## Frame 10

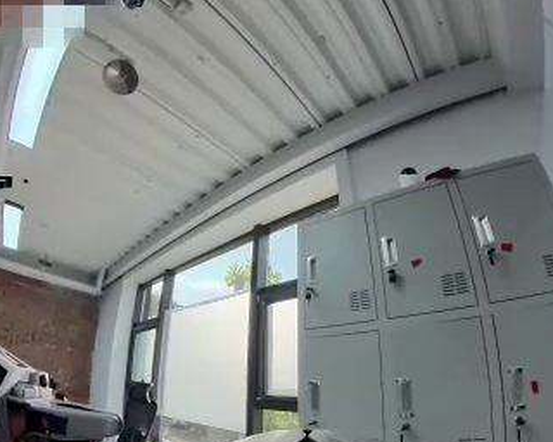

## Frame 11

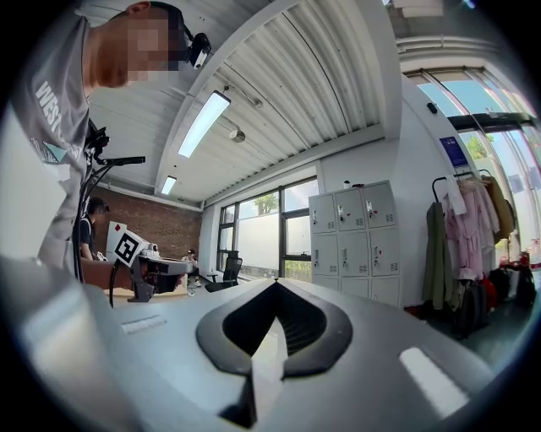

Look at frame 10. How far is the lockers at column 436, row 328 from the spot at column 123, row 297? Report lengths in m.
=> 4.37
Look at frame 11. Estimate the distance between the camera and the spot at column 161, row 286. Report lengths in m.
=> 0.25
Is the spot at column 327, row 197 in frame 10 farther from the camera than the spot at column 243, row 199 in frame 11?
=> no
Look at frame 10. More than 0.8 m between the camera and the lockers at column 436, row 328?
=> no
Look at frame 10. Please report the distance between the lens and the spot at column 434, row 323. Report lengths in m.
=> 0.59
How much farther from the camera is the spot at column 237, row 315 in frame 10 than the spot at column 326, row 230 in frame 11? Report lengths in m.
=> 0.99
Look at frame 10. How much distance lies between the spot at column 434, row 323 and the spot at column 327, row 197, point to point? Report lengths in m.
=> 1.60
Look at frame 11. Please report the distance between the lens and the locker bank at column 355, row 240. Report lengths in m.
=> 1.09
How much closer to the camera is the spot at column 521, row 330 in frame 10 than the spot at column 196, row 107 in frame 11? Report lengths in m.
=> 0.81
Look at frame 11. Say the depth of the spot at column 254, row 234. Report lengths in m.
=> 3.26
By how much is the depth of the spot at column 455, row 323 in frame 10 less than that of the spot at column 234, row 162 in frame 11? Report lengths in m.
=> 1.94
